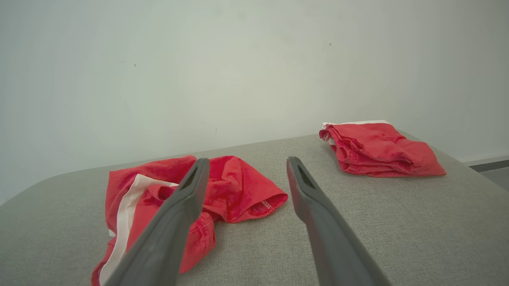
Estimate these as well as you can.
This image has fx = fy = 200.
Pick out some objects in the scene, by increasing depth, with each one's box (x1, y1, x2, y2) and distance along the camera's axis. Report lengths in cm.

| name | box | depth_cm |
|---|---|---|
| red cloth | [92, 156, 288, 285] | 27.2 |
| red cloth | [319, 123, 446, 177] | 28.8 |

